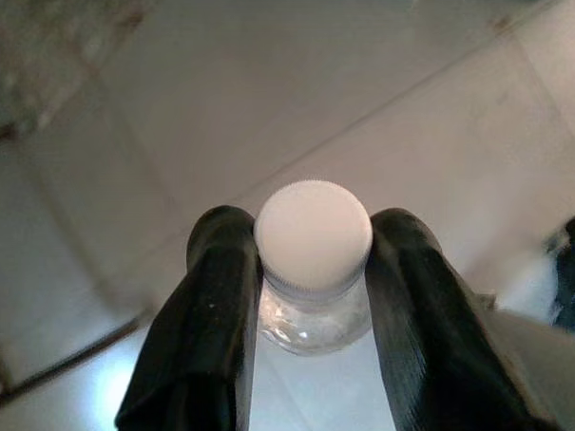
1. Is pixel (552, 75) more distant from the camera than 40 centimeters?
yes
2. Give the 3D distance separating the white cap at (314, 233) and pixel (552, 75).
approx. 57.9 centimeters
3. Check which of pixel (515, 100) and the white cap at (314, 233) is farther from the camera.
pixel (515, 100)
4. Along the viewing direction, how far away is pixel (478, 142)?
approx. 53.5 centimeters
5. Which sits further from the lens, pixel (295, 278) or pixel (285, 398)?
pixel (285, 398)
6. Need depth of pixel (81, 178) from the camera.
approx. 76.0 centimeters
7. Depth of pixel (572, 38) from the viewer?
approx. 49.9 centimeters
